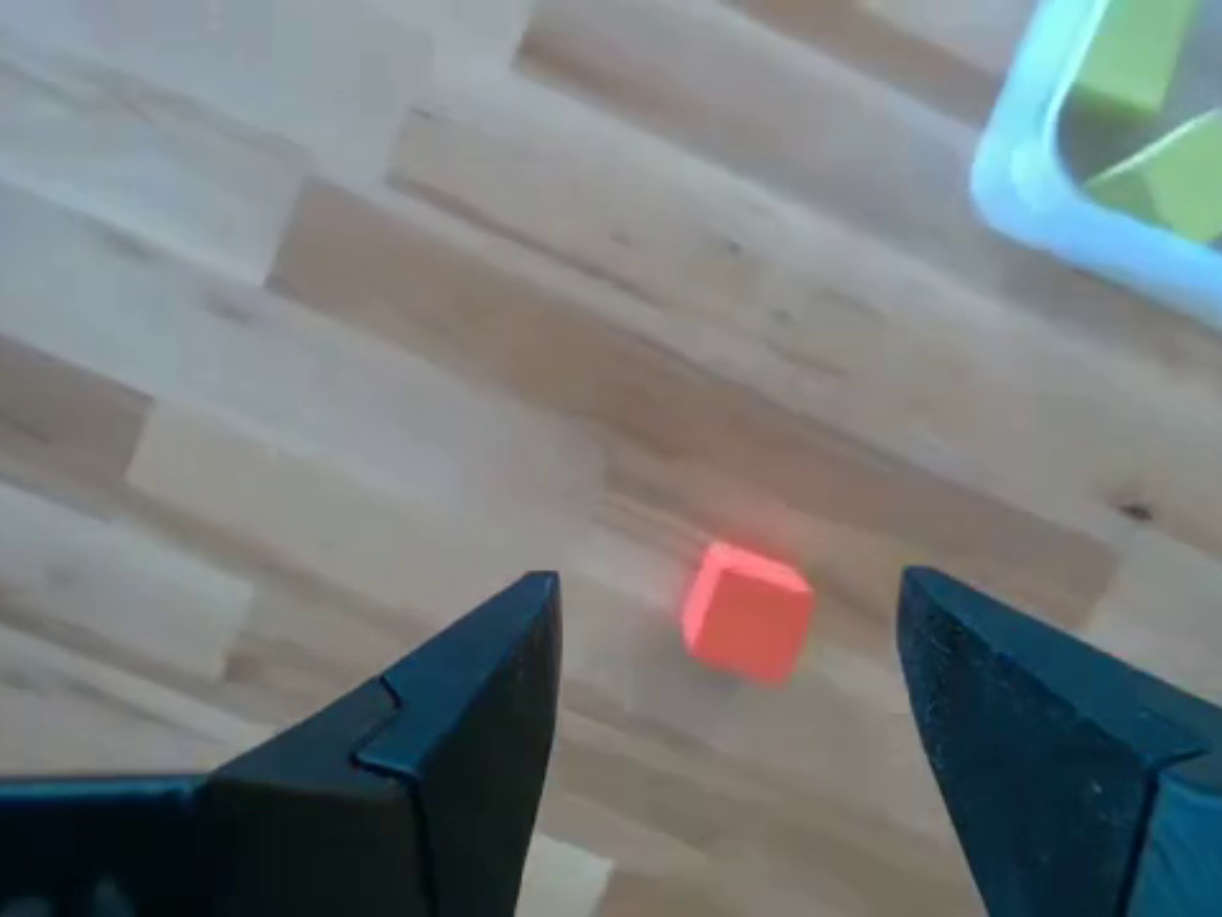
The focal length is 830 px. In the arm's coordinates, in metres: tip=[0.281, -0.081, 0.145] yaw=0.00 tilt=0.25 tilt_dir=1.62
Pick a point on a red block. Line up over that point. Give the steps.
Red block: at (749, 607)
Going straight down, the gripper lands at: (697, 462)
Error right in the picture ~ 0.014 m
Error up in the picture ~ -0.039 m
Picture right, in the arm's axes = (cos(yaw), sin(yaw)) = (cos(0.00), sin(0.00)) = (1.000, 0.000)
Picture up, in the arm's axes = (-sin(yaw), cos(yaw)) = (0.000, 1.000)
Move = error right * picture right + error up * picture up = 0.014 * (1.000, 0.000) + (-0.039) * (0.000, 1.000) = (0.014, -0.039) m
New position = tip + move = (0.281, -0.081) + (0.014, -0.039) = (0.295, -0.120) m
Distance to move = sqrt(0.014**2 + (-0.039)**2) = 0.041 m
Lined up already (within 0.02 m)? 0.041 >= 0.02, so no
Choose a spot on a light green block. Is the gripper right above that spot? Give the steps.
Light green block: at (1185, 187)
Going straight down, the gripper lands at: (697, 462)
Error right in the picture ~ 0.138 m
Error up in the picture ~ 0.082 m
Picture right, in the arm's axes = (cos(yaw), sin(yaw)) = (cos(0.00), sin(0.00)) = (1.000, 0.000)
Picture up, in the arm's axes = (-sin(yaw), cos(yaw)) = (0.000, 1.000)
Move = error right * picture right + error up * picture up = 0.138 * (1.000, 0.000) + 0.082 * (0.000, 1.000) = (0.138, 0.082) m
New position = tip + move = (0.281, -0.081) + (0.138, 0.082) = (0.419, 0.001) m
Distance to move = sqrt(0.138**2 + 0.082**2) = 0.161 m
Lined up (within 0.02 m)? 0.161 >= 0.02, so no
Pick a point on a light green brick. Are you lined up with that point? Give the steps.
Light green brick: at (1129, 72)
Going straight down, the gripper lands at: (697, 462)
Error right in the picture ~ 0.126 m
Error up in the picture ~ 0.117 m
Picture right, in the arm's axes = (cos(yaw), sin(yaw)) = (cos(0.00), sin(0.00)) = (1.000, 0.000)
Picture up, in the arm's axes = (-sin(yaw), cos(yaw)) = (0.000, 1.000)
Move = error right * picture right + error up * picture up = 0.126 * (1.000, 0.000) + 0.117 * (0.000, 1.000) = (0.126, 0.117) m
New position = tip + move = (0.281, -0.081) + (0.126, 0.117) = (0.407, 0.036) m
Distance to move = sqrt(0.126**2 + 0.117**2) = 0.172 m
Lined up (within 0.02 m)? 0.172 >= 0.02, so no
